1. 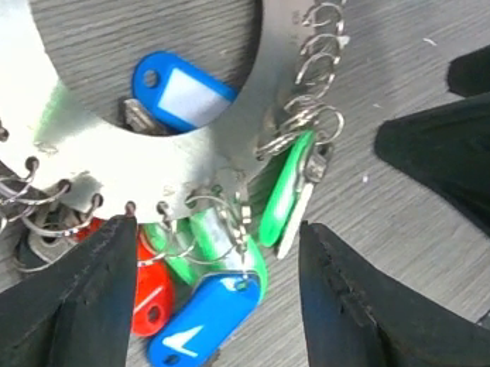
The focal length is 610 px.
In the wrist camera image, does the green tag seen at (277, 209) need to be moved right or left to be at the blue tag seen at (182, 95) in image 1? left
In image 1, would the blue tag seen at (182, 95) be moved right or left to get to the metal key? right
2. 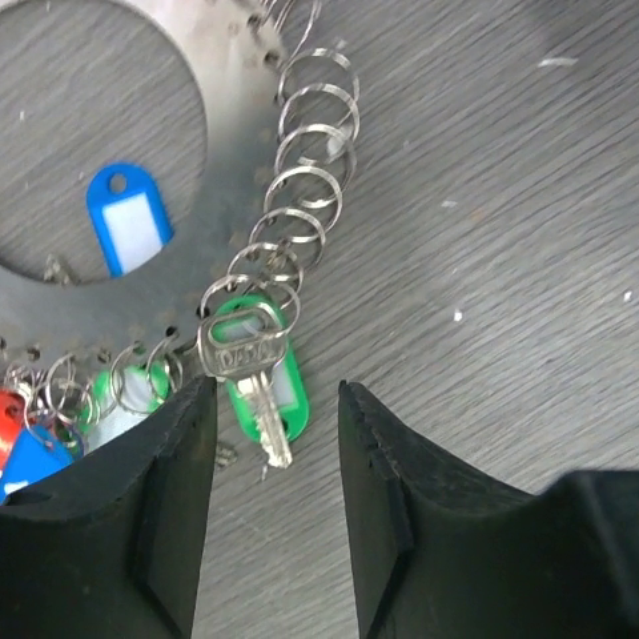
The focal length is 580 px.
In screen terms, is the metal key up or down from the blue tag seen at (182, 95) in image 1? down
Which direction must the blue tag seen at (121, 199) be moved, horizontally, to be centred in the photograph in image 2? right
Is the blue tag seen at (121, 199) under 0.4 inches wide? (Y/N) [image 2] N
